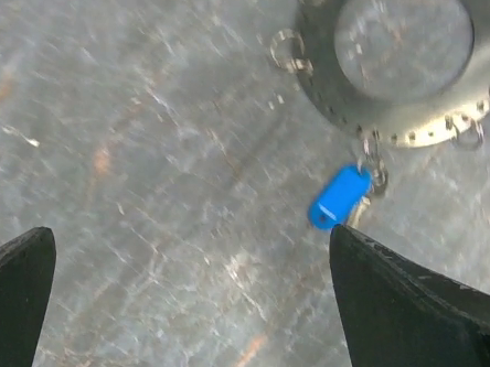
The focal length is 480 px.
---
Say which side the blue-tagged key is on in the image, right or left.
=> Right.
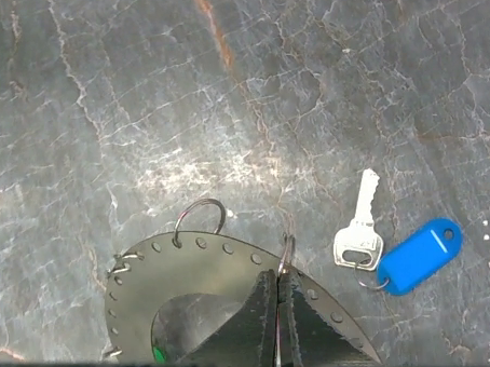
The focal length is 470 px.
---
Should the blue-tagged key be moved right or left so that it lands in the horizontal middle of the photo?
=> Left.
